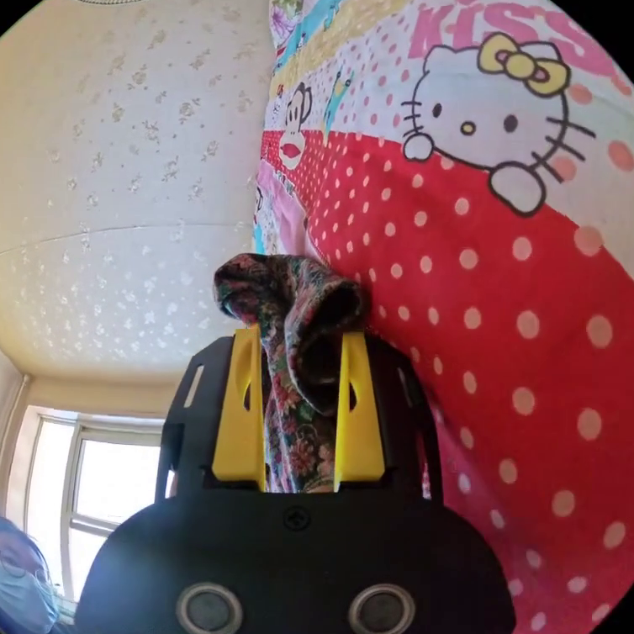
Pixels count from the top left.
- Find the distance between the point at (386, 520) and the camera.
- Estimated at 4.1 cm.
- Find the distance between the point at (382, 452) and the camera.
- Estimated at 6.2 cm.
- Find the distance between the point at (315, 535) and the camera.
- Estimated at 3.7 cm.
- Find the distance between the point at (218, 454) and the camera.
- Estimated at 5.8 cm.
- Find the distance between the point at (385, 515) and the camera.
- Estimated at 4.1 cm.
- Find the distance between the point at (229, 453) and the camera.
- Estimated at 5.8 cm.
